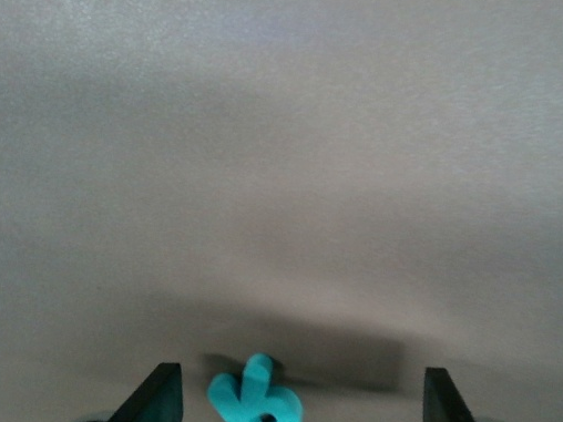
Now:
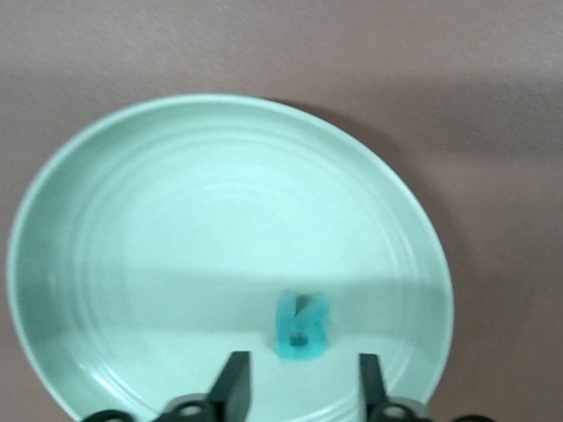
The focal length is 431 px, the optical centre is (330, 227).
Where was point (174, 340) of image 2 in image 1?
out of view
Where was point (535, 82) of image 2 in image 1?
out of view
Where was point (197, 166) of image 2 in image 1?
out of view
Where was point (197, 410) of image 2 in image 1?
on the gripper
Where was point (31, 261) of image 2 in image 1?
out of view
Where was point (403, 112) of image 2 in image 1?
out of view
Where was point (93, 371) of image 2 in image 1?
out of view
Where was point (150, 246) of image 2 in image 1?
out of view
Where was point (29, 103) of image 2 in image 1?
out of view
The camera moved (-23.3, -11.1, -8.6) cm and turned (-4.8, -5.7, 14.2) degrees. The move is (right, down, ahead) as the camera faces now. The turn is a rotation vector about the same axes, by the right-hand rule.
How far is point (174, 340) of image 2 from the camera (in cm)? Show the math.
In image 1: out of view, so can't triangulate
Depth ~ 22.1 cm
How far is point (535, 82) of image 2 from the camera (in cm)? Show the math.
In image 1: out of view, so can't triangulate
Depth ~ 18.1 cm
